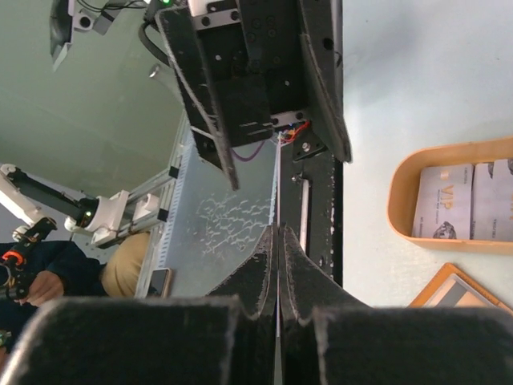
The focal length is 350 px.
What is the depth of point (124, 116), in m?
1.684
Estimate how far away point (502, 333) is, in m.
0.031
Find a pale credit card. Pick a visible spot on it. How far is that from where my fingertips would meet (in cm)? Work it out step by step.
Where the fingertips would meet: pixel (279, 232), depth ~ 14.9 cm
Pale credit card: pixel (443, 200), depth ~ 36.2 cm
Ahead = object depth - fingertip depth = 36.2 - 14.9 = 21.3 cm
Right of the fingertips ~ 17.1 cm
Down from the fingertips ~ -0.9 cm
Total distance = sqrt(ahead**2 + right**2 + down**2) = sqrt(21.3**2 + 17.1**2 + (-0.9)**2) = 27.3 cm
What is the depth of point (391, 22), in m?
0.549
